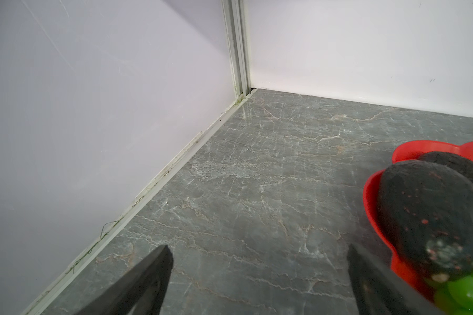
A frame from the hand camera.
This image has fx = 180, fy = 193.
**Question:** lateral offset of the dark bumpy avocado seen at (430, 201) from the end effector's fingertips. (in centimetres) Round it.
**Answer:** 12 cm right

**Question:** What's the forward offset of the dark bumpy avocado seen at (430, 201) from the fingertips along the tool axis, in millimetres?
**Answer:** About 30 mm

